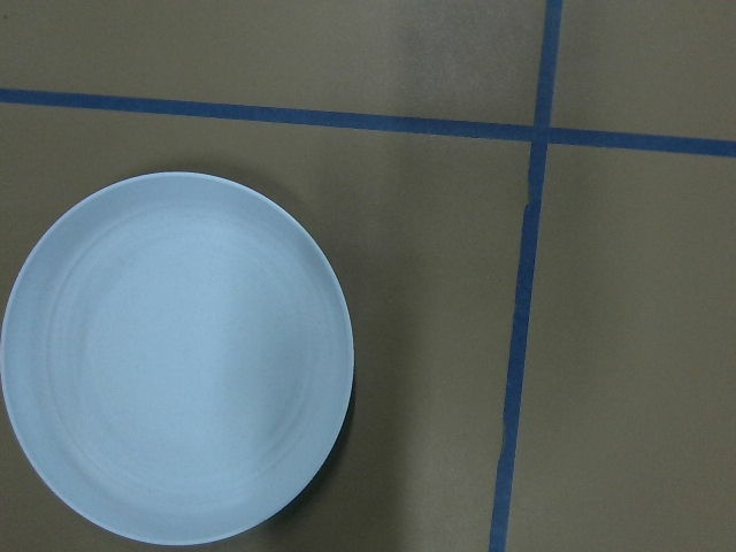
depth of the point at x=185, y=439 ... 34.3 cm
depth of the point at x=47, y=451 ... 33.6 cm
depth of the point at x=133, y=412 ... 34.6 cm
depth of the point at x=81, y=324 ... 34.8 cm
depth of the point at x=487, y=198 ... 33.7 cm
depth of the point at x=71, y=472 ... 33.5 cm
